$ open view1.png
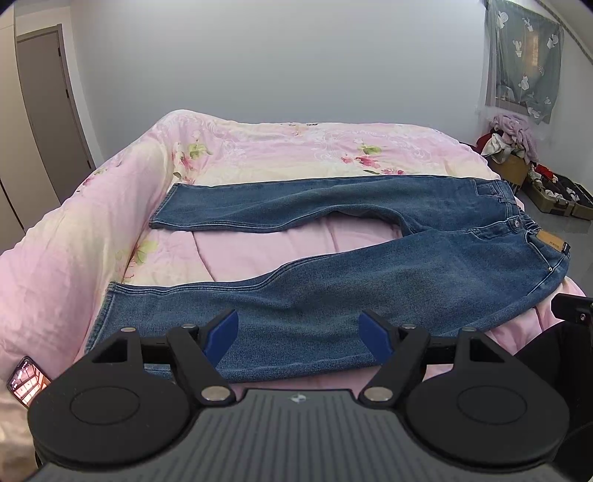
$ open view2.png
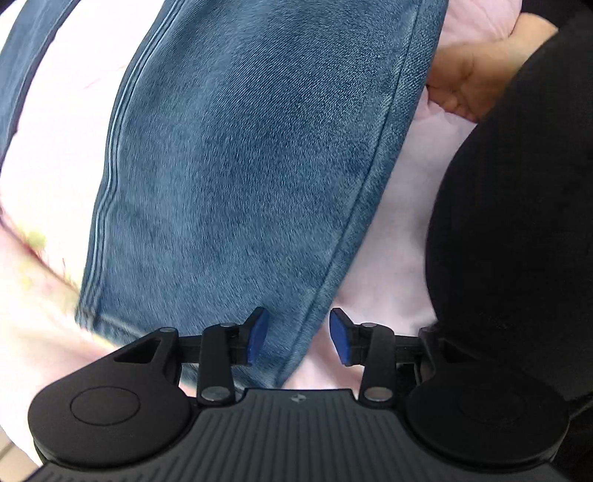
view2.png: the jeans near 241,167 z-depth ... 0.127 meters
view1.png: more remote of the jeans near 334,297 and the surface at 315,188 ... the surface at 315,188
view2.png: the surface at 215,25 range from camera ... 0.100 meters
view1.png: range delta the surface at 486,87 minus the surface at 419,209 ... 1.024 meters
